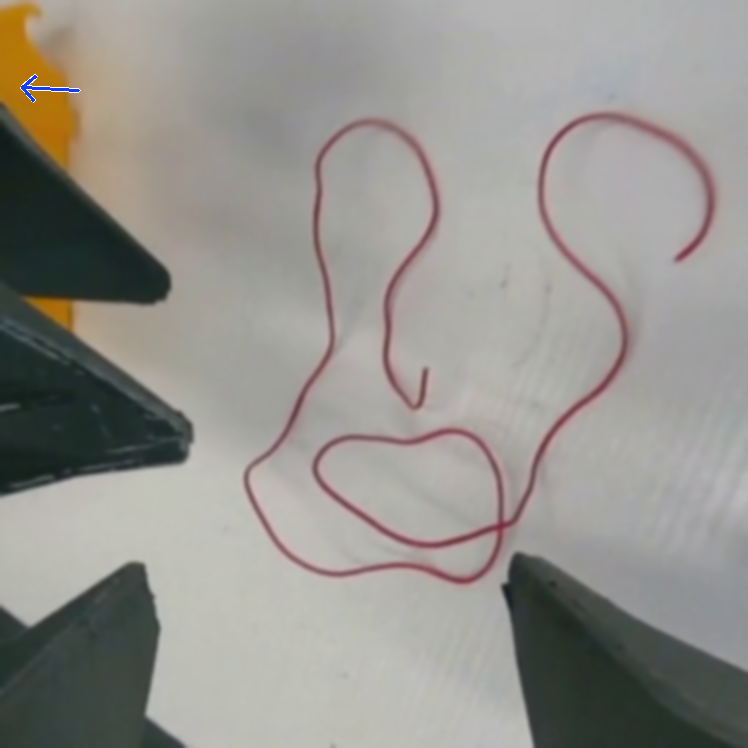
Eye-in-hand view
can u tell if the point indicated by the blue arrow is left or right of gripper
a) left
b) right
a
